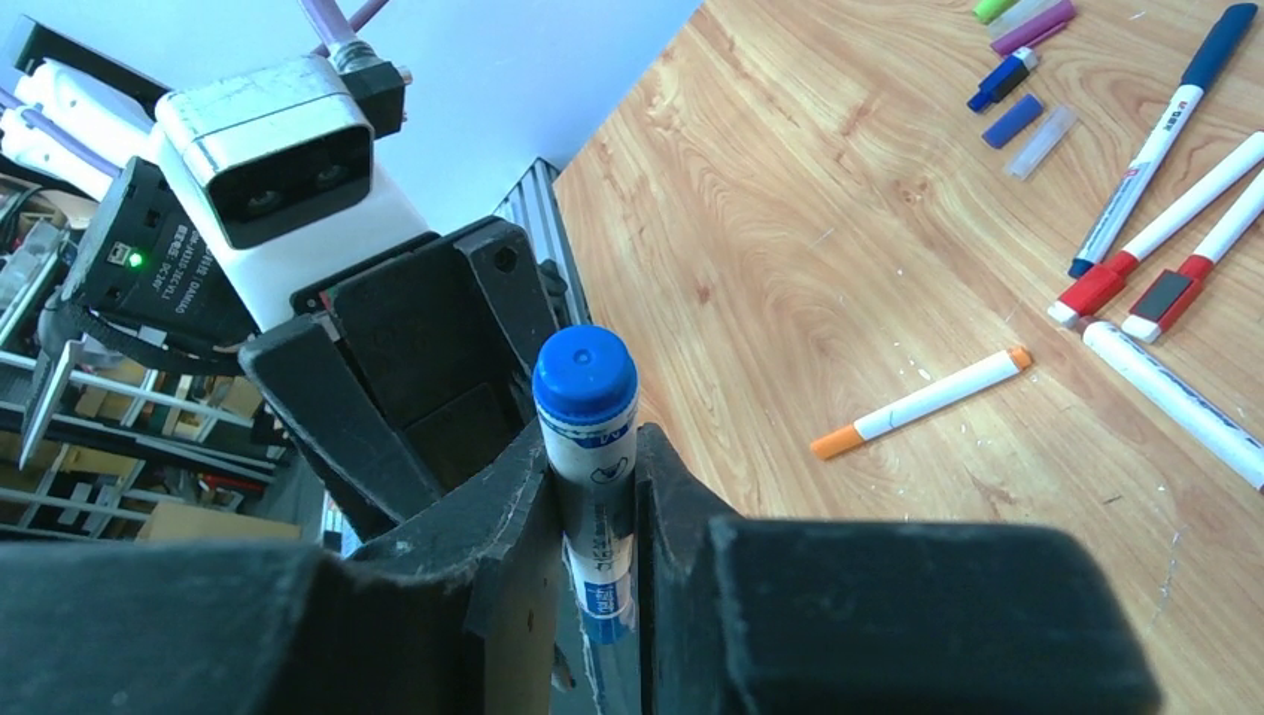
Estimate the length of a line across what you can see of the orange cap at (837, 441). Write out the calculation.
Real size ≈ 2.7 cm
Edge pixels: (815, 452), (858, 432)
Size in the image = √((858 - 815)² + (452 - 432)²) = 47 px
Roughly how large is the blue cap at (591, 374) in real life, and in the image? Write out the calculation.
Real size ≈ 1.5 cm
Edge pixels: (534, 374), (637, 374)
Size in the image = 637 - 534 = 103 px
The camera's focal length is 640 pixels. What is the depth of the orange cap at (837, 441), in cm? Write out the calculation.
Depth = focal length × real size / size in the image = 640 × 2.7 / 47 = 36.8 cm
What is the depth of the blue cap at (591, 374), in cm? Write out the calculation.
Depth = focal length × real size / size in the image = 640 × 1.5 / 103 = 9.3 cm
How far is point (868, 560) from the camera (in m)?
0.033
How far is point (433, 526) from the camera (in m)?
0.082
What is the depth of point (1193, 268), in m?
0.271
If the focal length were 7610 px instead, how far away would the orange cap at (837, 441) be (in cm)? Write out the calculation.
Depth = focal length × real size / size in the image = 7610 × 2.7 / 47 = 437.2 cm
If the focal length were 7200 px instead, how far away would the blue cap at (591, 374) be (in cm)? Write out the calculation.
Depth = focal length × real size / size in the image = 7200 × 1.5 / 103 = 104.9 cm
